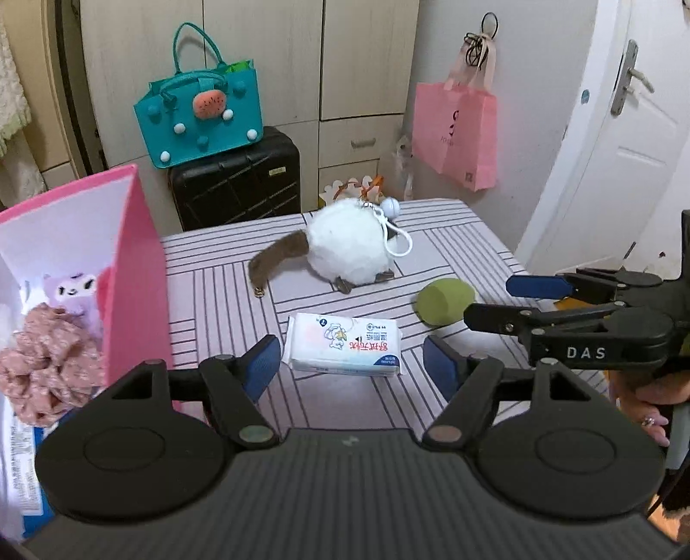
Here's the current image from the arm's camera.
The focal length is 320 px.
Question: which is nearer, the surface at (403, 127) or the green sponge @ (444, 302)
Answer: the green sponge @ (444, 302)

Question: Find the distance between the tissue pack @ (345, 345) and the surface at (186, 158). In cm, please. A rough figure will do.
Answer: 69 centimetres

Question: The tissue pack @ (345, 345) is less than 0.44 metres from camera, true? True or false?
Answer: true

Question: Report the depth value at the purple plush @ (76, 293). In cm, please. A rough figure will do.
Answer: 20 centimetres

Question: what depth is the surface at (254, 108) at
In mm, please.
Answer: 692 millimetres

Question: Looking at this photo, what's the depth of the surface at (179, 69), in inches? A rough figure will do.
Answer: 25 inches

